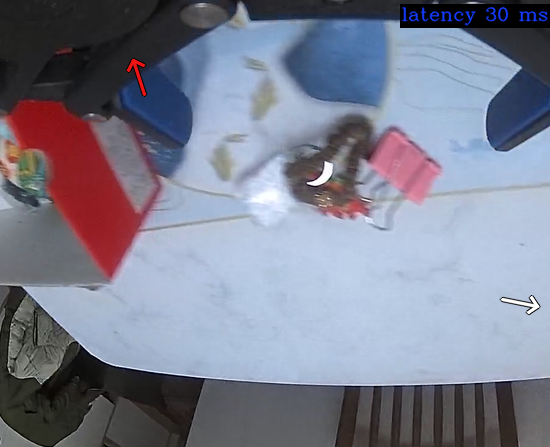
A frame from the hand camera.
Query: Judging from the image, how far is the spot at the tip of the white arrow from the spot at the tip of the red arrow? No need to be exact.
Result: 0.44 m
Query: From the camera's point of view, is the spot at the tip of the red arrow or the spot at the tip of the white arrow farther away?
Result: the spot at the tip of the white arrow
